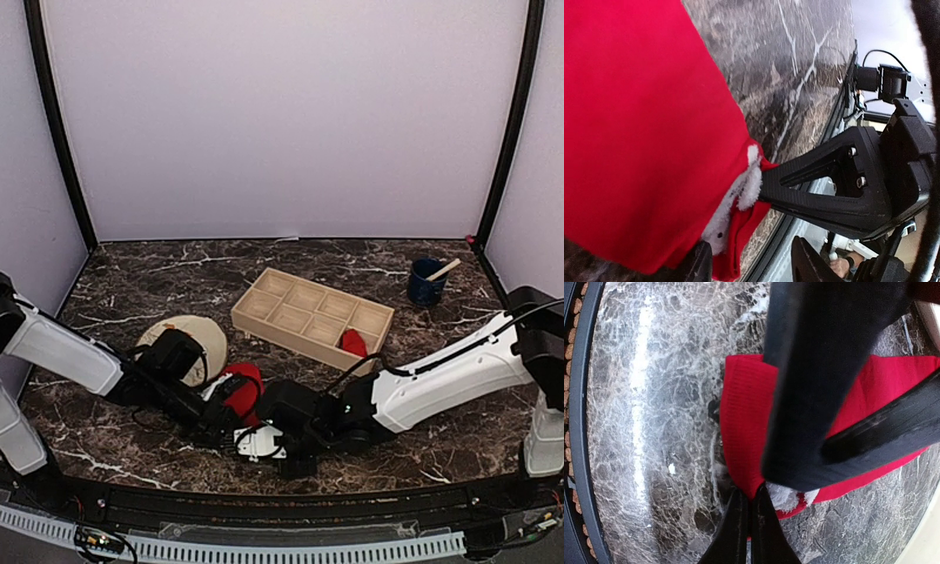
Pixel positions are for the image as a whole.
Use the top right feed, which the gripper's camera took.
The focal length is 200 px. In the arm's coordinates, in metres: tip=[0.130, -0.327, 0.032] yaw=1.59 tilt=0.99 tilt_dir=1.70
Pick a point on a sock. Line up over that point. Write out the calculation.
Sock: pixel (640, 129)
Where the gripper would land: (729, 236)
Error right in the image: about -0.031 m
Error up in the image: about 0.064 m
Image right, in the arm's axes = (cos(yaw), sin(yaw)) = (cos(1.59), sin(1.59)) = (-0.019, 1.000)
Image up, in the arm's axes = (-sin(yaw), cos(yaw)) = (-1.000, -0.019)
Move = error right * image right + error up * image up = -0.031 * (-0.019, 1.000) + 0.064 * (-1.000, -0.019) = (-0.063, -0.032) m
New position = tip + move = (0.130, -0.327) + (-0.063, -0.032) = (0.067, -0.359) m
Length of the move = sqrt((-0.063)^2 + (-0.032)^2) = 0.071 m
Lined up already (within 0.02 m)? 0.071 >= 0.02, so no
